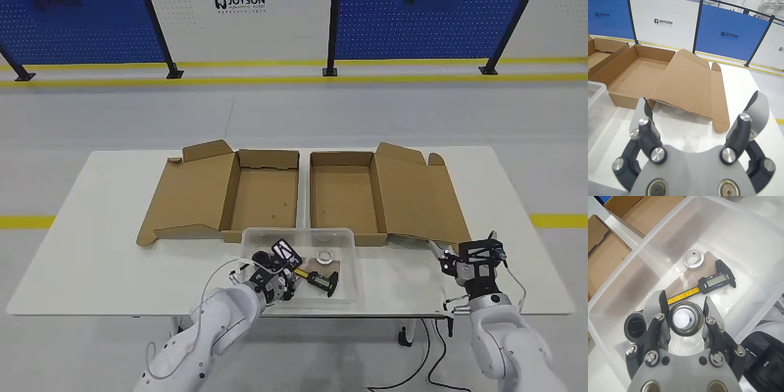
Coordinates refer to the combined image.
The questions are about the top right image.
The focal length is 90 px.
- Distance of the white worktop seen at (755, 87) from the lens?
- 0.44 metres
- Distance of the point at (725, 72) from the lens?
- 0.50 metres
- Distance of the point at (775, 141) from the lens?
- 0.28 metres
- Distance of the point at (713, 33) from the lens?
- 1.93 metres
- Distance of the point at (719, 0) from the lens?
- 1.85 metres
- Distance of the point at (766, 67) from the lens?
- 2.27 metres
- What is the distance between the camera and the point at (607, 9)?
- 1.89 metres
